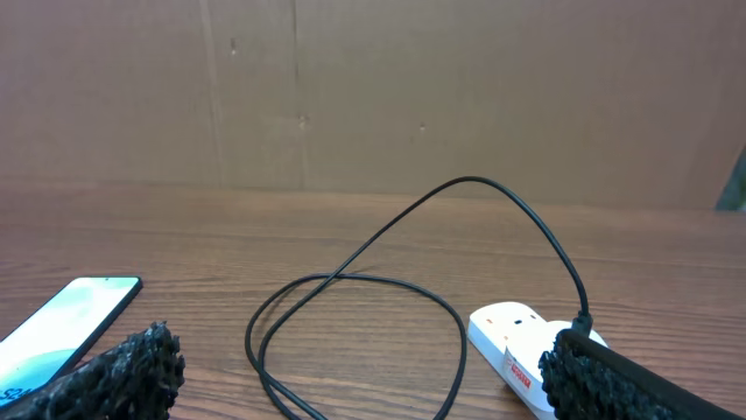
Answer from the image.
the phone lateral side relative to the gripper	left
forward fingertip travel left to the phone (millimeters)	170
